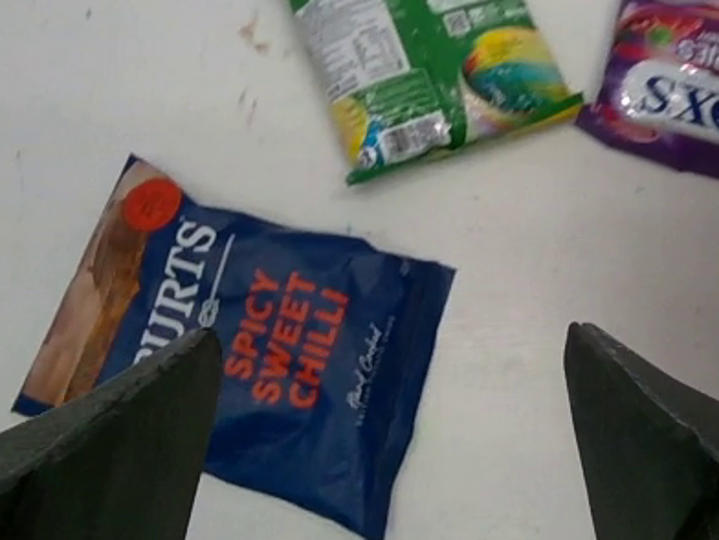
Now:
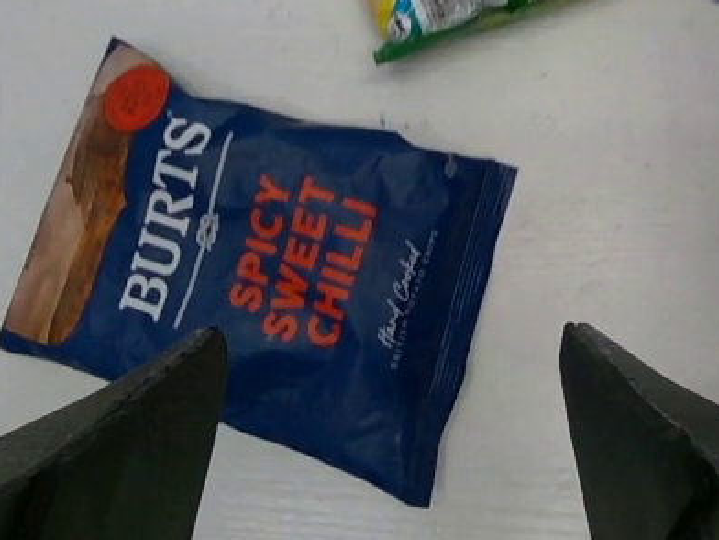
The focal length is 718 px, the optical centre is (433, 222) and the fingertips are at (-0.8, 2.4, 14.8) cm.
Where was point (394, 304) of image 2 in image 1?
[360, 374]
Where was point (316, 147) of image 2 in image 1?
[301, 248]
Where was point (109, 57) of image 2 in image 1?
[127, 171]
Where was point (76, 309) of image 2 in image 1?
[90, 377]
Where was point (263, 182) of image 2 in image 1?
[257, 275]
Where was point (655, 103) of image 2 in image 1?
[560, 222]
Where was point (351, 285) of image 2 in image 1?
[326, 358]
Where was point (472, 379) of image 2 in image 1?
[418, 438]
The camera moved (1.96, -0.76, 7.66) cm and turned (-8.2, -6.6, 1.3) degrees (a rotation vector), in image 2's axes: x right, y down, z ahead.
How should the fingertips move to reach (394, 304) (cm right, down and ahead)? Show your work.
In image 1: (360, 374)
Lens distortion: small
Without the rotation = (360, 374) rotated by (8.2, 6.6, -1.3) degrees = (446, 269)
Disparity in x = 446 - 394 = 52 px
Pixels from centre = 446 - 433 = 13 px
Depth = (focal length × move right - pixels from centre × move ahead) / disparity = (718 × 1.96 - 13 × 7.66) / 52 = (1407.28 - 99.58) / 52 = 1307.7 / 52 = 25.1 cm
Right of the camera = (x - centre x) × depth / focal length = (394 - 433) × 25.1 / 718 = -1.4 cm
Down from the camera = (y - centre y) × depth / focal length = (304 - 222) × 25.1 / 718 = 2.9 cm
From the fingertips = (right, down, depth) - fingertips = (-1.4, 2.9, 25.1) - (-0.8, 2.4, 14.8) = (-0.6, 0.5, 10.3) cm
Is that point where the fingertips would close? no
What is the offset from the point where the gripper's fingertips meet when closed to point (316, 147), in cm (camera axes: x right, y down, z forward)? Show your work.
In image 1: (301, 248)
Lens distortion: small
Without the rotation = (301, 248) rotated by (8.2, 6.6, -1.3) degrees = (384, 147)
Disparity in x = 384 - 316 = 68 px
Pixels from centre = 384 - 433 = -49 px
Depth = (focal length × move right - pixels from centre × move ahead) / disparity = (718 × 1.96 - (-49) × 7.66) / 68 = (1407.28 - (-375.34)) / 68 = 1782.62 / 68 = 26.2 cm
Right of the camera = (x - centre x) × depth / focal length = (316 - 433) × 26.2 / 718 = -4.3 cm
Down from the camera = (y - centre y) × depth / focal length = (147 - 222) × 26.2 / 718 = -2.7 cm
From the fingertips = (right, down, depth) - fingertips = (-4.3, -2.7, 26.2) - (-0.8, 2.4, 14.8) = (-3.5, -5.1, 11.4) cm
Is that point where the fingertips would close? no
